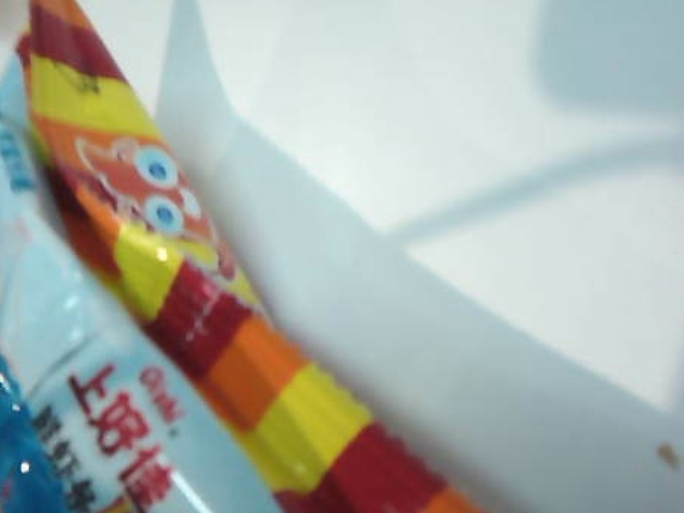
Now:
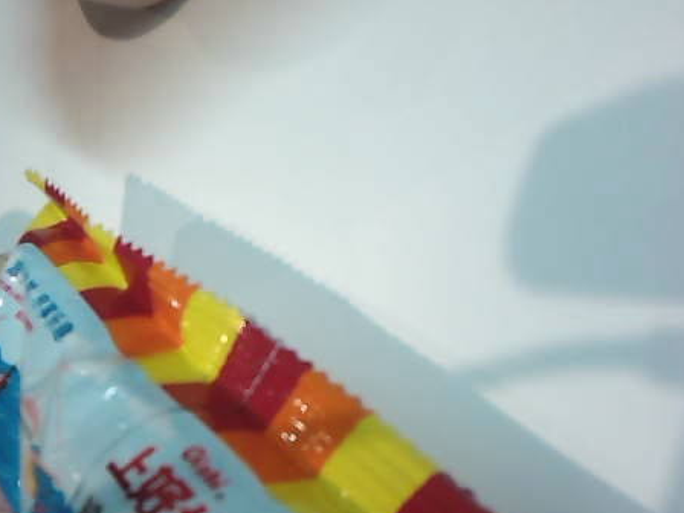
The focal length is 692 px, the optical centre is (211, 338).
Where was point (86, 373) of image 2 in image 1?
moved
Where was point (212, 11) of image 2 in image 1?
out of view
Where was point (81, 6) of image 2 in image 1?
out of view
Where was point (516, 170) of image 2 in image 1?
out of view
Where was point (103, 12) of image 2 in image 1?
out of view
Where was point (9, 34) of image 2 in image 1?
out of view
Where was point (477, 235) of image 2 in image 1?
out of view
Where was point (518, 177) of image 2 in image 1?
out of view
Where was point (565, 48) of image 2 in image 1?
out of view
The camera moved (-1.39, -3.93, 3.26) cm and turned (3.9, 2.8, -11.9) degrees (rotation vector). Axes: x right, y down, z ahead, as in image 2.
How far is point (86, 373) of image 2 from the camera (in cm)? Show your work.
Match in image 1: it moved, so can't triangulate
Depth by eye ≈ 10.4 cm
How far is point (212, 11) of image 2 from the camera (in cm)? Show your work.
Match in image 1: out of view, so can't triangulate
Depth by eye ≈ 15.3 cm
